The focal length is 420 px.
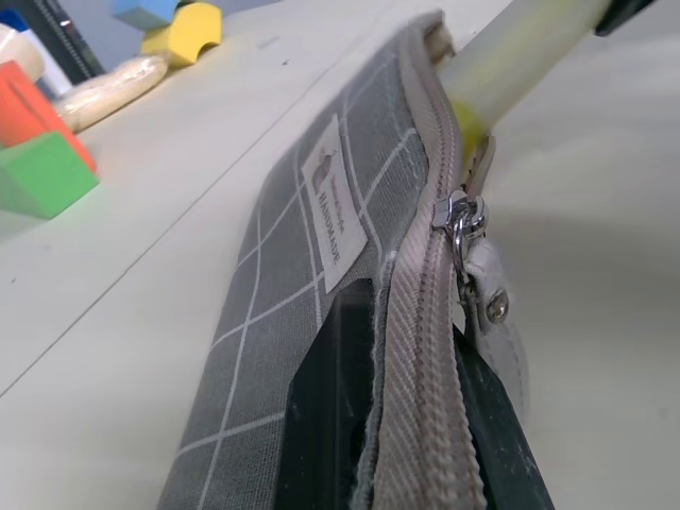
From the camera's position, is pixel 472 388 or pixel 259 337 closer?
pixel 472 388

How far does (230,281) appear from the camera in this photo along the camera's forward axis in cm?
19.4

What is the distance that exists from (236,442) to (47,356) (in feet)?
0.435

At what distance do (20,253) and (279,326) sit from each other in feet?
0.843

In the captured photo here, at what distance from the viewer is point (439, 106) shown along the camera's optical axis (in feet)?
0.341

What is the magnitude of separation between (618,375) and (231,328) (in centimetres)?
12.7

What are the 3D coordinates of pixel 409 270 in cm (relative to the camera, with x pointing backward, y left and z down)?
(-7.4, -1.2, 0.2)

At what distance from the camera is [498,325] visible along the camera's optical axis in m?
0.080

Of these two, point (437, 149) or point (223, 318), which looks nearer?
point (437, 149)

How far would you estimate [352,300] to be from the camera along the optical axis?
79 mm

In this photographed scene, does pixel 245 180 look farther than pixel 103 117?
No

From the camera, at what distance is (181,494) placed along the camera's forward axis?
0.120 meters

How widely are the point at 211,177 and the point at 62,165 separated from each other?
136mm

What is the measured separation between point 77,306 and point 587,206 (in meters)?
0.245

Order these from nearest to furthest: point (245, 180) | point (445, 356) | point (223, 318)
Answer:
point (445, 356)
point (223, 318)
point (245, 180)

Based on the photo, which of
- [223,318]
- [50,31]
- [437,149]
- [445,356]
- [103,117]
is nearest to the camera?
[445,356]

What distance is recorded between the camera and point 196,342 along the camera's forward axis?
0.559 feet

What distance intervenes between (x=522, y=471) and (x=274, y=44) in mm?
543

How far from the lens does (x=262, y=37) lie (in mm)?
550

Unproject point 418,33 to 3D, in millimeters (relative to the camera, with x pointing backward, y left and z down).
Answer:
(-138, -26, -74)

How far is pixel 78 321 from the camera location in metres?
0.208

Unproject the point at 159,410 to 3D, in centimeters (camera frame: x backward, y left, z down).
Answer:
(-15.0, 6.4, 5.5)

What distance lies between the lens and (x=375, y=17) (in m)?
0.460
